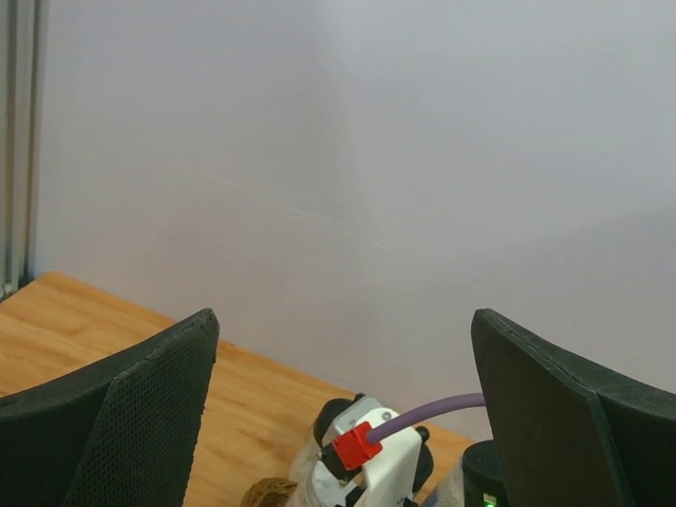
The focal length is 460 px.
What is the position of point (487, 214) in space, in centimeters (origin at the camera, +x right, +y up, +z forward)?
(17.1, 4.4, 51.7)

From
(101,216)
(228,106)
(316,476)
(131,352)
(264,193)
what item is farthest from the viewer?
(101,216)

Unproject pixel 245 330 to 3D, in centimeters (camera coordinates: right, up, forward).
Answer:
(-13.0, -10.8, 64.4)

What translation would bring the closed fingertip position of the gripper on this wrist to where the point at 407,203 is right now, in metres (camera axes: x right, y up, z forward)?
(0.076, 0.078, 0.376)

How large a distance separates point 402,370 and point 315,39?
1.420 ft

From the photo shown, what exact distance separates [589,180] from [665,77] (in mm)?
115

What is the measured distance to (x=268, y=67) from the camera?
0.481 meters

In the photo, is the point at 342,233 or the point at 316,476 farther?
the point at 342,233

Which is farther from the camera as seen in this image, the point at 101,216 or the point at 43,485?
the point at 101,216

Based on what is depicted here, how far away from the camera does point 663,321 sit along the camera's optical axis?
542 millimetres

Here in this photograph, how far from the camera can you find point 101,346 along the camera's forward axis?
573 mm

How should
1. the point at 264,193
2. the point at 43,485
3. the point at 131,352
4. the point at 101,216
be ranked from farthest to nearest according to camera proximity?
the point at 101,216 > the point at 264,193 > the point at 131,352 > the point at 43,485

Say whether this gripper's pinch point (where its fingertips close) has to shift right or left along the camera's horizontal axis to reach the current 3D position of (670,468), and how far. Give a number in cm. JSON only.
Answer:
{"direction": "right", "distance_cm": 4.2}

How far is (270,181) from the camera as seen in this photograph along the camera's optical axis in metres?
0.538

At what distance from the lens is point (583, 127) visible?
461mm

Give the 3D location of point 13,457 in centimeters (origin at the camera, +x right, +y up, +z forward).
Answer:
(-4.0, -2.5, 5.6)

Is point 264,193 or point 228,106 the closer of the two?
point 228,106

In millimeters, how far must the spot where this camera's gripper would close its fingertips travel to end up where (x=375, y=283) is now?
433

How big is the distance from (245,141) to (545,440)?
48.0 cm

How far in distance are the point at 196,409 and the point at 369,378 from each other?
54.8 cm

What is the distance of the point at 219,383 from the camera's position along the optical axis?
0.593 metres

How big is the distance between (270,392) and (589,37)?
54.5 cm

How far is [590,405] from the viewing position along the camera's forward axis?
7.8 centimetres

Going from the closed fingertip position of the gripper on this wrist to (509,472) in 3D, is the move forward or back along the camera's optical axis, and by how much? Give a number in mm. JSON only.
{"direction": "back", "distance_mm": 33}

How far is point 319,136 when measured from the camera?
19.93 inches

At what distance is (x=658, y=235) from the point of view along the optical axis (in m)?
0.496

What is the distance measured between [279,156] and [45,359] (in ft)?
1.175
